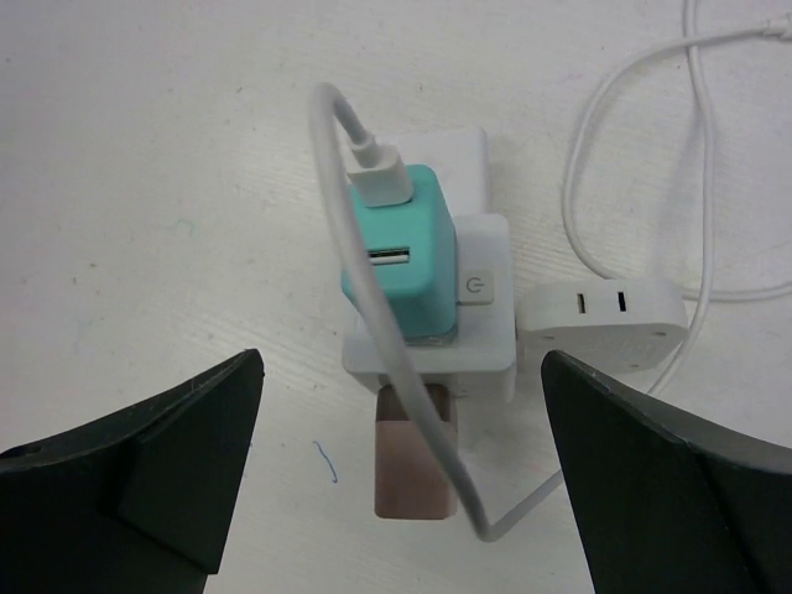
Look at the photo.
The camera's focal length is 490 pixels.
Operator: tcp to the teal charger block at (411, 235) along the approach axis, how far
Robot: 14 mm
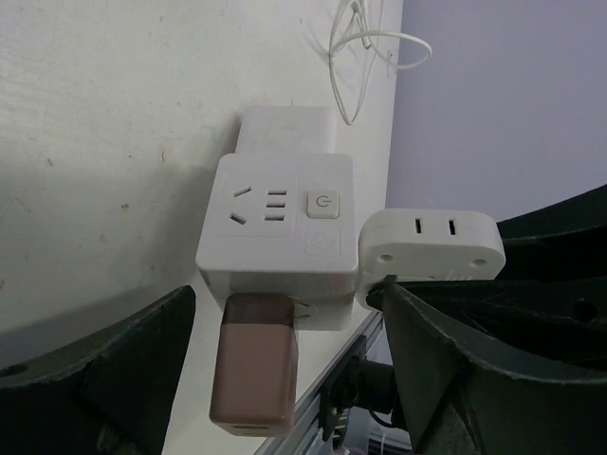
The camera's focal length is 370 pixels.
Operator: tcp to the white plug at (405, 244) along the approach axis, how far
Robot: 7 mm
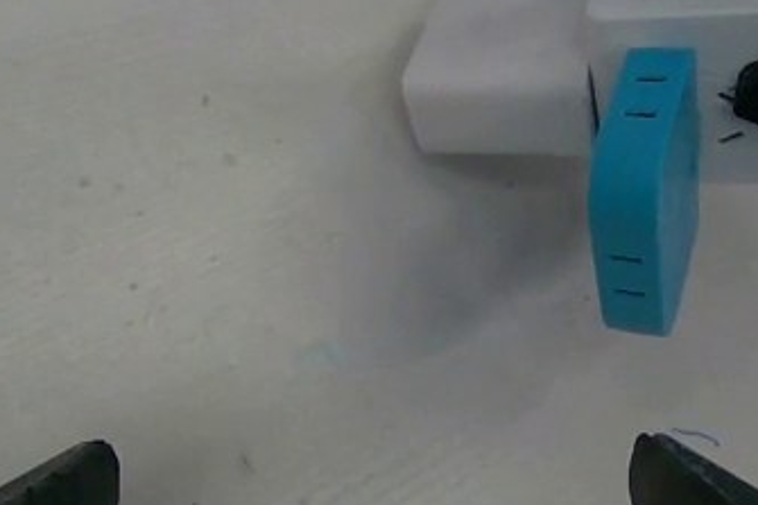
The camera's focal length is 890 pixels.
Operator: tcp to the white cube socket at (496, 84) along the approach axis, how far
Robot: 136 mm
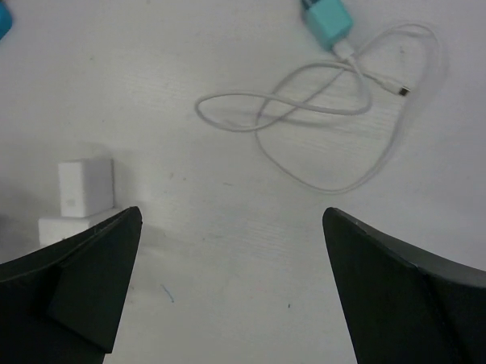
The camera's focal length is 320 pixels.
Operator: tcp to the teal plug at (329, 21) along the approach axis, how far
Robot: 184 mm
